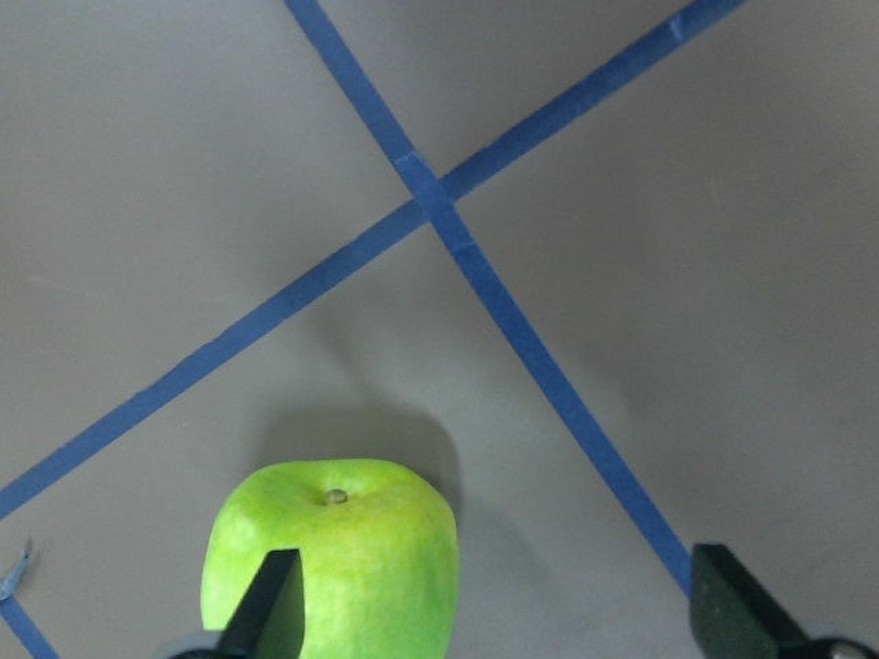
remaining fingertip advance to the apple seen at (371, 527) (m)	0.021
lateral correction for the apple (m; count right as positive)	-0.033
